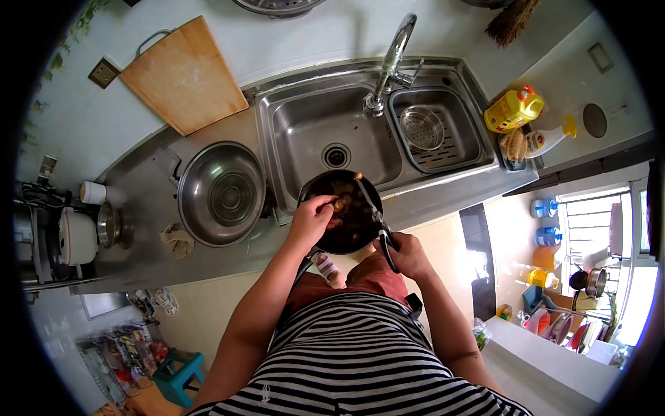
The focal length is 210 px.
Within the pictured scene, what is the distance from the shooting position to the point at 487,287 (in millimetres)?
1325

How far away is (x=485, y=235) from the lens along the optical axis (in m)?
1.33

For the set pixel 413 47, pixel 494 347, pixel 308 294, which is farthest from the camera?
pixel 494 347

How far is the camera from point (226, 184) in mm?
544

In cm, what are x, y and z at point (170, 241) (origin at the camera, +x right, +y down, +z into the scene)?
(-50.2, 9.6, 48.6)

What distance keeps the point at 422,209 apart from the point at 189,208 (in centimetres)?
65.7

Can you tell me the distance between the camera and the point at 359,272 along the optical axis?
2.337 feet

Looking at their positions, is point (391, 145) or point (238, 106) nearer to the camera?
point (238, 106)

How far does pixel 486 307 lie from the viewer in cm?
132.1

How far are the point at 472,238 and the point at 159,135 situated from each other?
187.1 cm

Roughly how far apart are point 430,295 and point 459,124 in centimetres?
66.0

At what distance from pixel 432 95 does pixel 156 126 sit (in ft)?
3.36

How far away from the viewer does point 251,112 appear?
22.62 inches

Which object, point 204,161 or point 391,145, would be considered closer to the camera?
point 204,161

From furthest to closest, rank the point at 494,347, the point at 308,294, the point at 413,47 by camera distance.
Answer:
the point at 494,347 > the point at 413,47 > the point at 308,294

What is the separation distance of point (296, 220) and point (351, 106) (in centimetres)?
57.2

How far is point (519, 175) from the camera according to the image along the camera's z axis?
61.8 cm

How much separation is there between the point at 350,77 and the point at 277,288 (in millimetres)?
639

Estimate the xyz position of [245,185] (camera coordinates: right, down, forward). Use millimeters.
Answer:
(-258, -66, 547)

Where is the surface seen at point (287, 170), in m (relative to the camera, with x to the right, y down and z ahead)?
(-0.177, -0.136, 0.716)

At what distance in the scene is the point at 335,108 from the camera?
74.4 centimetres

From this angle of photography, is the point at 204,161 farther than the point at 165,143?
No

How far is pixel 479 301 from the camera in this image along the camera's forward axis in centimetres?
132.5
